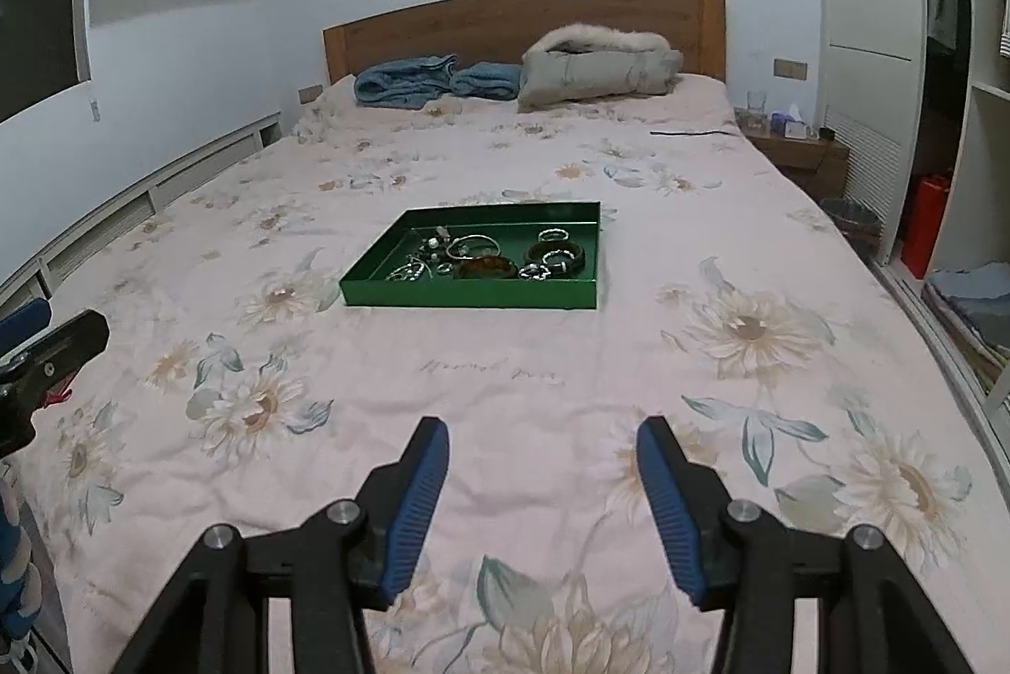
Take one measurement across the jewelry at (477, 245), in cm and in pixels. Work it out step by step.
Physical span ≈ 7.1 cm
Opposite edges: (445, 250), (497, 243)
Apparent span = sqrt((497 - 445)^2 + (250 - 243)^2) = 52 px
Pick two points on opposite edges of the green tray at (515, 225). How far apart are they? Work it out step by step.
Physical span ≈ 30.8 cm
Opposite edges: (362, 255), (597, 255)
Apparent span = 597 - 362 = 235 px
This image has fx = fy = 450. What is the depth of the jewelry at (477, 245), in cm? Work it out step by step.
Depth = focal length * physical span / apparent span = 450 * 7.1 / 52 = 61.4 cm
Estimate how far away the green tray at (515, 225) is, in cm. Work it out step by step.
Depth = focal length * physical span / apparent span = 450 * 30.8 / 235 = 59.0 cm
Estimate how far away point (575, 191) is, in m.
0.748
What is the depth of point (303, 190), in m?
0.938
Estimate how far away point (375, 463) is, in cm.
31.1
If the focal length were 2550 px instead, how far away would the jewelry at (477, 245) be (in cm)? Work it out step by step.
Depth = focal length * physical span / apparent span = 2550 * 7.1 / 52 = 348.2 cm
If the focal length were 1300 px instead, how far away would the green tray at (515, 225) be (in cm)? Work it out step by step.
Depth = focal length * physical span / apparent span = 1300 * 30.8 / 235 = 170.4 cm
